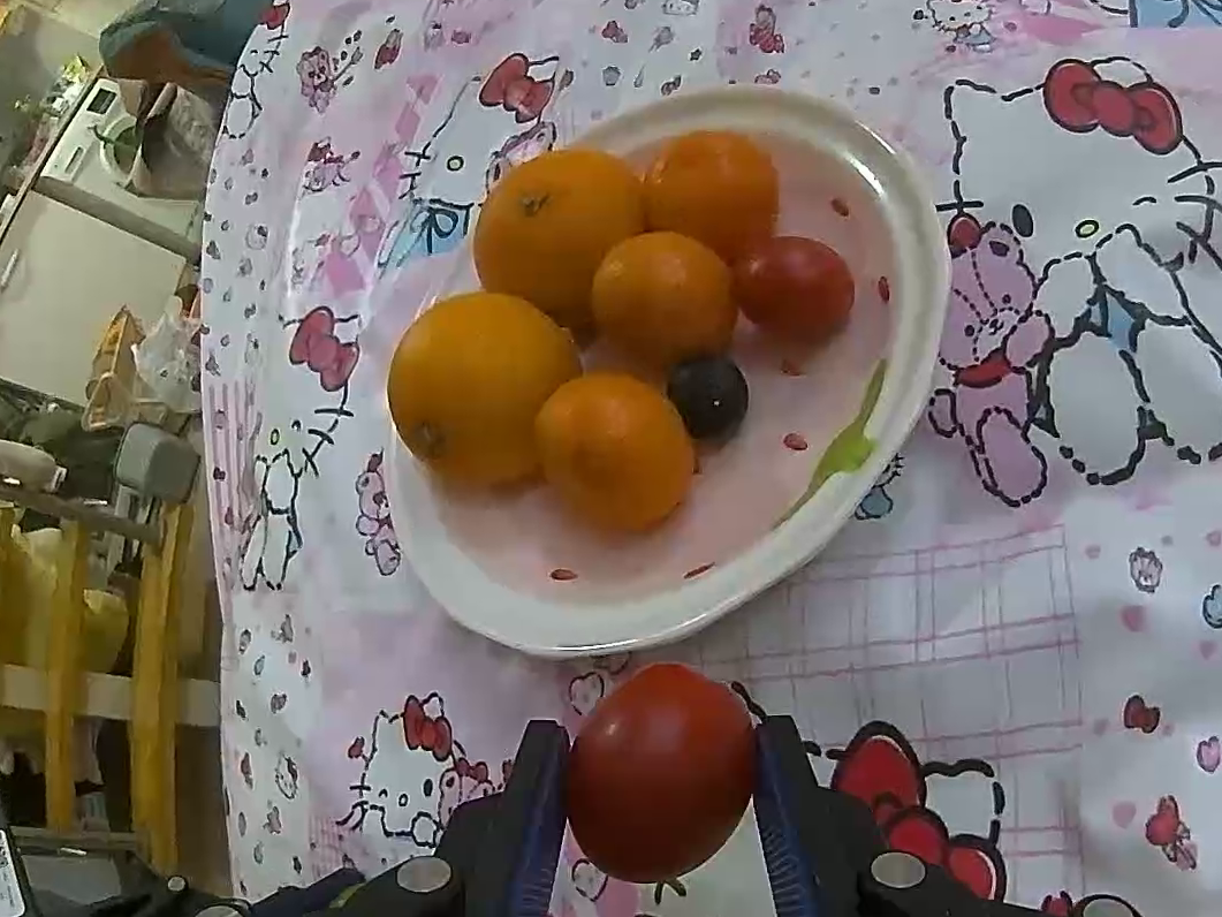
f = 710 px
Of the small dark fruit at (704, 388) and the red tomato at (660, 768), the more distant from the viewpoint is the small dark fruit.
